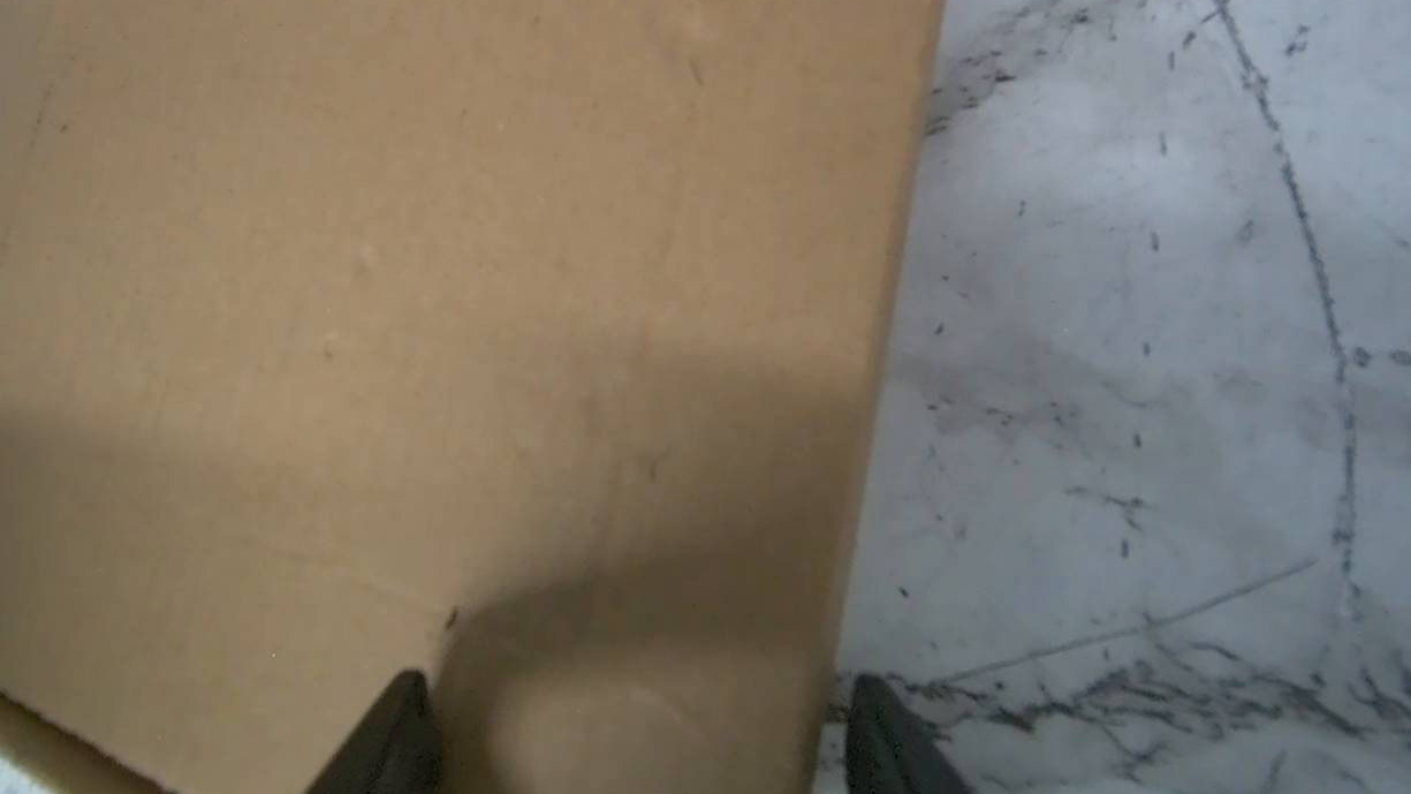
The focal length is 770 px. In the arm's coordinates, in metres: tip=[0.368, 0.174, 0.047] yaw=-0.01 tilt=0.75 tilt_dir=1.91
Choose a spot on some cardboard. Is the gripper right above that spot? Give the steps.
Cardboard: pixel (415, 157)
Where the gripper would land: (659, 730)
Gap right in the image ≈ -0.036 m
Gap up in the image ≈ 0.072 m
Image right, in the arm's axes = (cos(yaw), sin(yaw)) = (cos(-0.01), sin(-0.01)) = (1.000, -0.010)
Image up, in the arm's axes = (-sin(yaw), cos(yaw)) = (0.010, 1.000)
Move = gap right × image right + gap up × image up = -0.036 × (1.000, -0.010) + 0.072 × (0.010, 1.000) = (-0.035, 0.072) m
Goal = tip + move = (0.368, 0.174) + (-0.035, 0.072) = (0.333, 0.246) m
Length of the move = √((-0.035)² + 0.072²) = 0.080 m
Lined up (within 0.02 m)? 0.080 ≥ 0.02, so no
